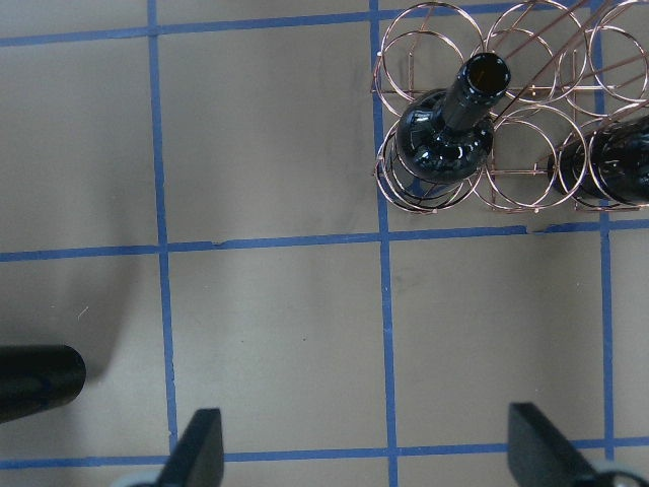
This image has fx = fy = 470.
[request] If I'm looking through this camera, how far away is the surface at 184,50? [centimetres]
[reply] 51.0 cm
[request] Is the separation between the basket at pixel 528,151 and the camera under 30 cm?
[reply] No
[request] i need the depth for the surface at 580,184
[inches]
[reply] 17.0 in
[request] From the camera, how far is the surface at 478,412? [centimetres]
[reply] 51.5 cm
